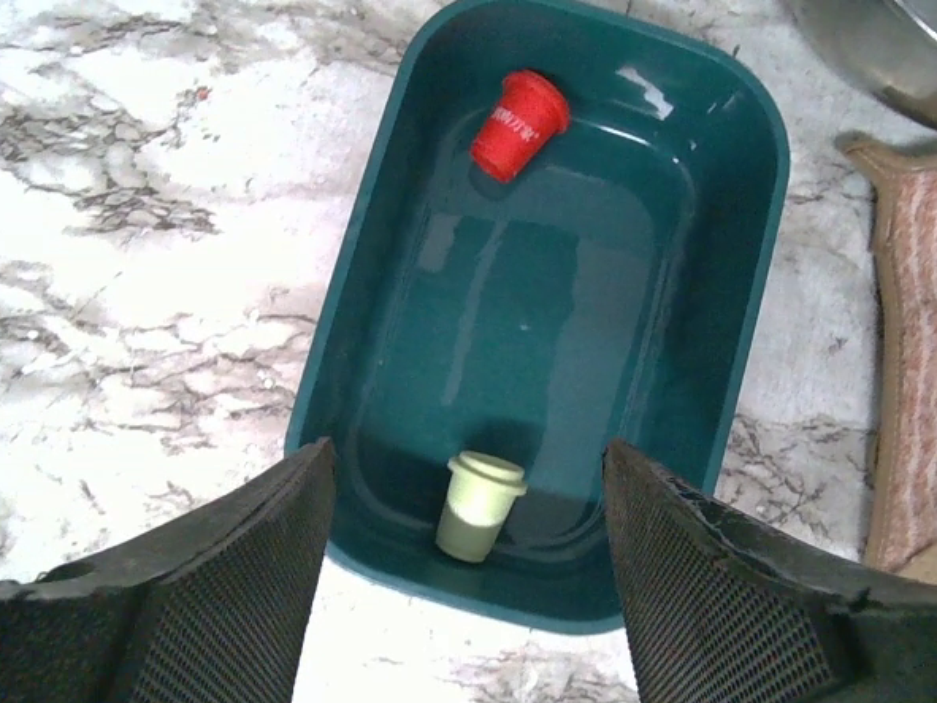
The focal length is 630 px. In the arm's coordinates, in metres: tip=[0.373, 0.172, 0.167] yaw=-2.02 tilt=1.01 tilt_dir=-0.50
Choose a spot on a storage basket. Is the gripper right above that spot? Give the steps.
Storage basket: at (585, 303)
Spot straight below the gripper: (447, 462)
Error right in the image ≈ 0.069 m
Error up in the image ≈ 0.076 m
Image right, in the arm's axes = (cos(yaw), sin(yaw)) = (cos(-2.02), sin(-2.02)) = (-0.434, -0.901)
Image up, in the arm's axes = (-sin(yaw), cos(yaw)) = (0.901, -0.434)
Move = error right × image right + error up × image up = 0.069 × (-0.434, -0.901) + 0.076 × (0.901, -0.434) = (0.039, -0.095) m
Target = tip + move = (0.373, 0.172) + (0.039, -0.095) = (0.412, 0.077) m
Distance to move = √(0.039² + (-0.095)²) = 0.103 m
Lined up (within 0.02 m)? 0.103 ≥ 0.02, so no
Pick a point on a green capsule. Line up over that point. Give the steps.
Green capsule: at (474, 508)
Spot straight below the gripper: (447, 462)
Error right in the image ≈ 0.012 m
Error up in the image ≈ -0.020 m
Image right, in the arm's axes = (cos(yaw), sin(yaw)) = (cos(-2.02), sin(-2.02)) = (-0.434, -0.901)
Image up, in the arm's axes = (-sin(yaw), cos(yaw)) = (0.901, -0.434)
Move = error right × image right + error up × image up = 0.012 × (-0.434, -0.901) + (-0.020) × (0.901, -0.434) = (-0.023, -0.002) m
Target = tip + move = (0.373, 0.172) + (-0.023, -0.002) = (0.350, 0.170) m
Distance to move = √((-0.023)² + (-0.002)²) = 0.023 m
Lined up before the move (within 0.02 m)? 0.023 ≥ 0.02, so no
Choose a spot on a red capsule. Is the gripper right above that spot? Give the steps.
Red capsule: at (520, 126)
Spot straight below the gripper: (447, 462)
Error right in the image ≈ 0.034 m
Error up in the image ≈ 0.151 m
Image right, in the arm's axes = (cos(yaw), sin(yaw)) = (cos(-2.02), sin(-2.02)) = (-0.434, -0.901)
Image up, in the arm's axes = (-sin(yaw), cos(yaw)) = (0.901, -0.434)
Move = error right × image right + error up × image up = 0.034 × (-0.434, -0.901) + 0.151 × (0.901, -0.434) = (0.121, -0.096) m
Target = tip + move = (0.373, 0.172) + (0.121, -0.096) = (0.494, 0.076) m
Distance to move = √(0.121² + (-0.096)²) = 0.154 m
Lined up (within 0.02 m)? 0.154 ≥ 0.02, so no
